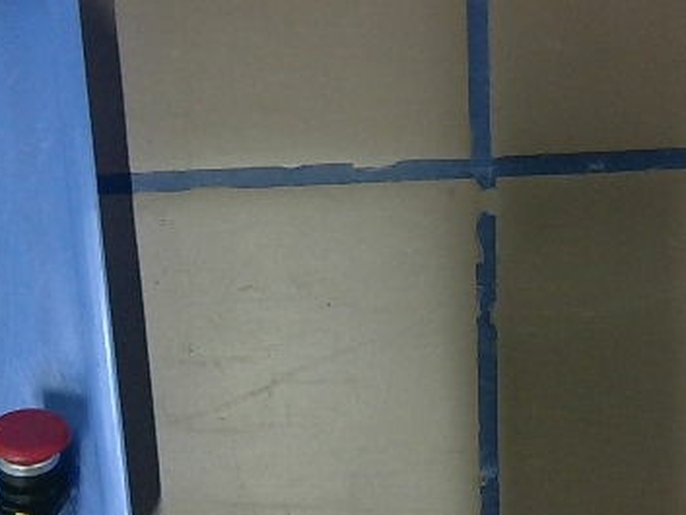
Input: Say the depth of pixel (263, 428). In centimeters, please.
Output: 46.4 cm.
Input: How far off is pixel (300, 453) from pixel (304, 356)? In centimeters, please.
Output: 5.2 cm.
Input: If I'm looking through this camera, how far away is pixel (241, 475)? In centimeters, please.
Output: 46.9 cm.
Input: I want to know how far pixel (63, 510) is from the camera. In centimeters, please.
Output: 46.0 cm.
